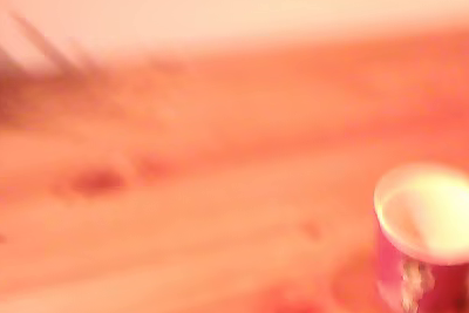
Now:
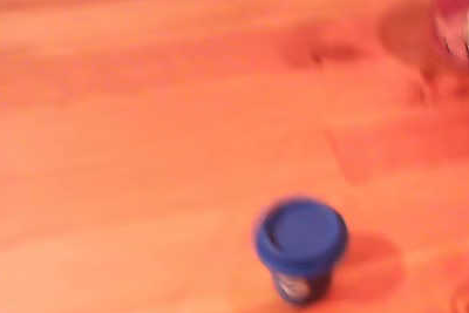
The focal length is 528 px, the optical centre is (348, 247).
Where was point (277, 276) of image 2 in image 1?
out of view
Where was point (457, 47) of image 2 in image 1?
[396, 306]
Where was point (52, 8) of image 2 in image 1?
[54, 288]
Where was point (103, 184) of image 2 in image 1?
out of view
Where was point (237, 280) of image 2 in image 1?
out of view
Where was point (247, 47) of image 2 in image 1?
out of view
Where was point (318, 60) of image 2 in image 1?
out of view
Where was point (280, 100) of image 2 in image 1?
out of view
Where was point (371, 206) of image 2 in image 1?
out of view
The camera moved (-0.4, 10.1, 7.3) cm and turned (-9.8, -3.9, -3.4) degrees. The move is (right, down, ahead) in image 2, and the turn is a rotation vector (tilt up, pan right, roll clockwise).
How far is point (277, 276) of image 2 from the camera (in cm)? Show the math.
Match in image 1: out of view, so can't triangulate
Estimated depth: about 20.6 cm
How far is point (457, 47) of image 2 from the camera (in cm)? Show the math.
Match in image 1: (396, 306)
Lens distortion: small
Without the rotation = (396, 306) rotated by (9.8, 3.9, 3.4) degrees = (431, 219)
Shift in y = 219 - 47 = 172 px
Pixels from centre = 219 - 247 = -28 px
Depth = (focal length * move down - pixels from centre * move ahead) / shift = (528 * 10.1 - (-28) * 7.3) / 172 = (5332.8 - (-204.4)) / 172 = 5537.2 / 172 = 32.2 cm
